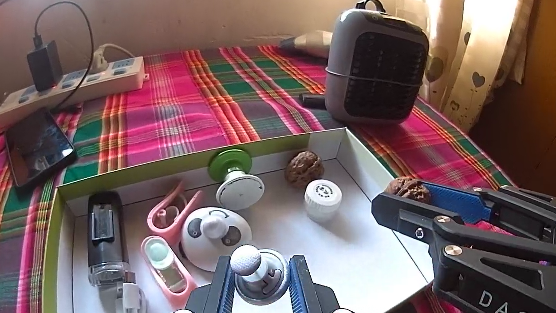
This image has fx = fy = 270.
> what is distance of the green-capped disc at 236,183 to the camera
17.8 cm.
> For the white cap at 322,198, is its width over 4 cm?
No.
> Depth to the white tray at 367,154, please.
20.7 cm.
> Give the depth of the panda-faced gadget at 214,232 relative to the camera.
16.0 cm.
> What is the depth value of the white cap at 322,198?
18.9 cm.
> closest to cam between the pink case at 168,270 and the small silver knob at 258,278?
The small silver knob.
